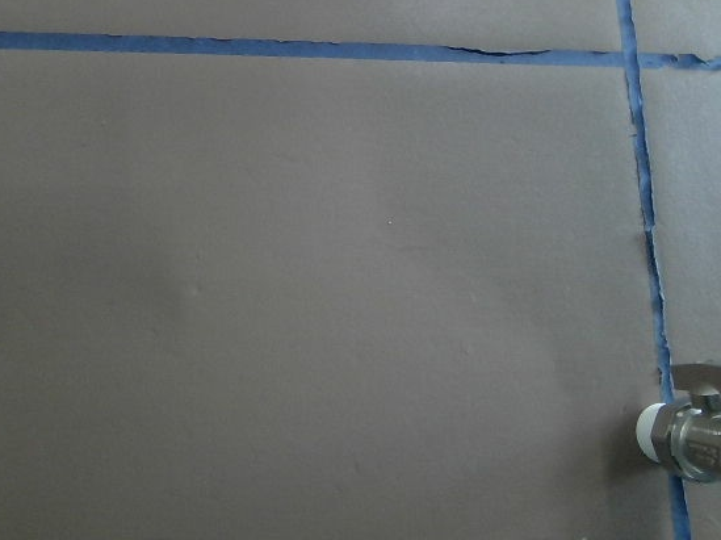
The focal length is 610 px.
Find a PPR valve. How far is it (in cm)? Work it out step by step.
Location: (678, 434)
Edges: (678, 365), (678, 474)
Size in pixels = 474 − 365 = 109 px
True size ≈ 5.5 cm
Depth = focal length × true size ÷ size in pixels = 610 × 5.5 ÷ 109 = 30.8 cm
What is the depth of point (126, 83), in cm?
33.2
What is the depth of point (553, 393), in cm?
33.0
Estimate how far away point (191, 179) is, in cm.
32.7
